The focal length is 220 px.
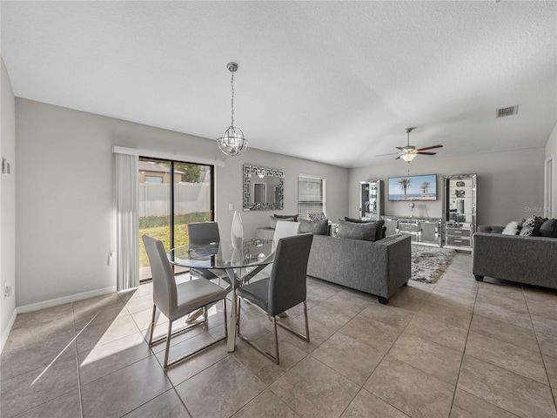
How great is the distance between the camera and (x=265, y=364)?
1720 mm

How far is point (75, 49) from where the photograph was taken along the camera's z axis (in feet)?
6.56

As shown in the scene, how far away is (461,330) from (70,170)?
15.5 feet

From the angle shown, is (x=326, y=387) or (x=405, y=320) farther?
(x=405, y=320)

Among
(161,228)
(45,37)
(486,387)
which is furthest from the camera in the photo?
(161,228)

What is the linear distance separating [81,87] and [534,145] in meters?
8.18

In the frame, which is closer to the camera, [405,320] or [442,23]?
[442,23]

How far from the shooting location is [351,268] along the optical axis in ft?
9.66

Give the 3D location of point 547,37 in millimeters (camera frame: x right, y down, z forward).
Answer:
(2555, -1622, 2115)

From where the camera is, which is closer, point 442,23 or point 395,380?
point 395,380

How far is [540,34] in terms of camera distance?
2.08 m

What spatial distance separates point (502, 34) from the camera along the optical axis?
2.07m

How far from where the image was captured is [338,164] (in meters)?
7.03

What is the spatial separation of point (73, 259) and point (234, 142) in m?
2.58

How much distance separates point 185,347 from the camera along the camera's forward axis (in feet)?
6.28

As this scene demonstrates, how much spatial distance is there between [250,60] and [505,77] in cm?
308

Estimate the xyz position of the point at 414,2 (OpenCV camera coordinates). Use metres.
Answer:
(1.07, -1.62, 1.75)

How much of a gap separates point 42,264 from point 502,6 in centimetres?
524

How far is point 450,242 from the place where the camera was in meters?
5.57

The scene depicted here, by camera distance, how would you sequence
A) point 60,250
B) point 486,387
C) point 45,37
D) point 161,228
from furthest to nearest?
point 161,228 → point 60,250 → point 45,37 → point 486,387

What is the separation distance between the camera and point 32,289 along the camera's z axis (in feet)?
8.52

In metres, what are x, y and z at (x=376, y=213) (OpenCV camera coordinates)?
(3.09, 0.15, 7.03)

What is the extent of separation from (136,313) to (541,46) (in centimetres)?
507
